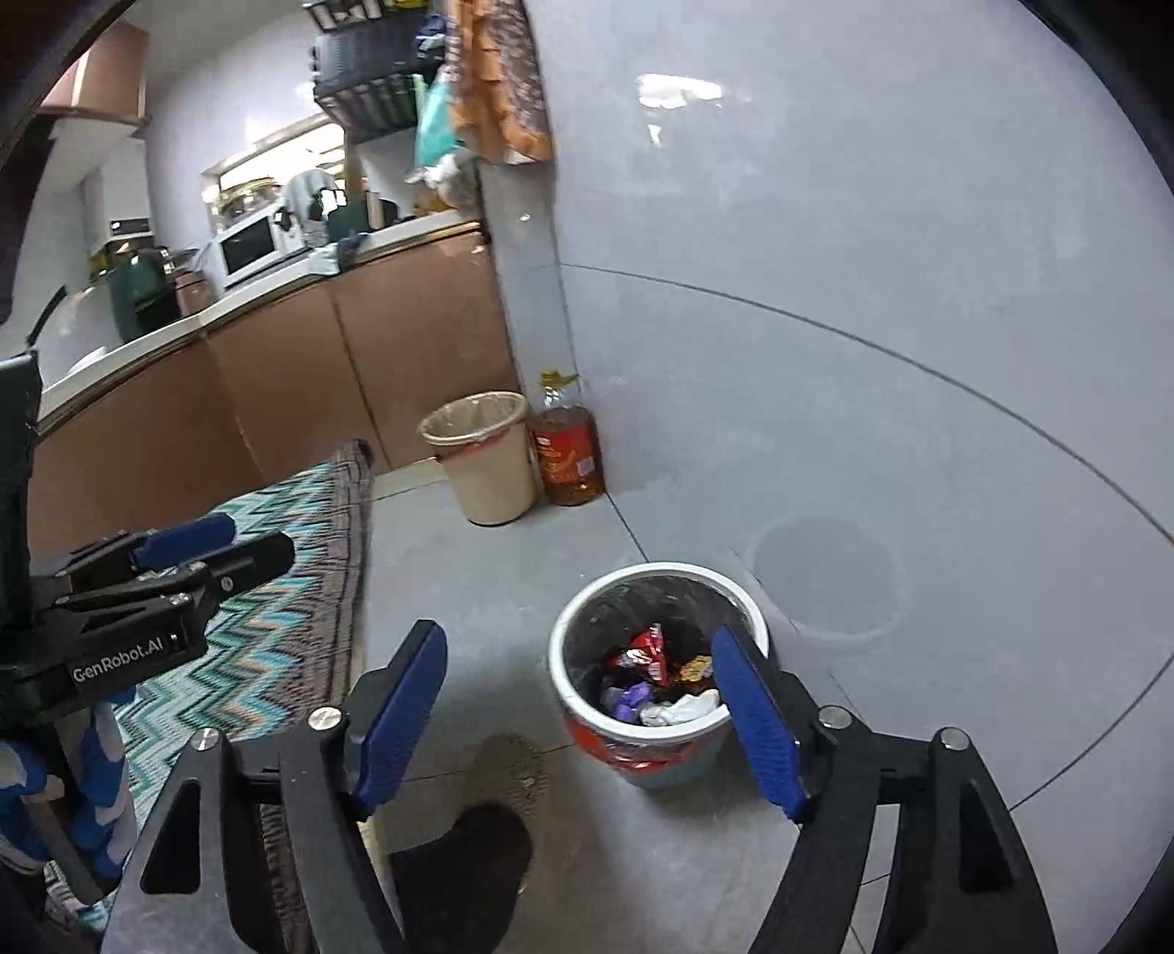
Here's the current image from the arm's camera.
Prompt: Moving the white microwave at (254,243) toward the white-rimmed bin at (679,597): is that a move to the left or to the right in this view?
Response: right

Prompt: Given that the beige bin at (478,435) won't move, must the white-rimmed bin at (679,597) go left or right to reach it?
Response: left

Prompt: To reach the white microwave at (254,243), does the oil bottle need to go left or right, judging by the image?
Response: left

Prompt: In terms of the image's left and right, which way does the oil bottle go to reach the zigzag-patterned cloth at (275,660)?
Response: left

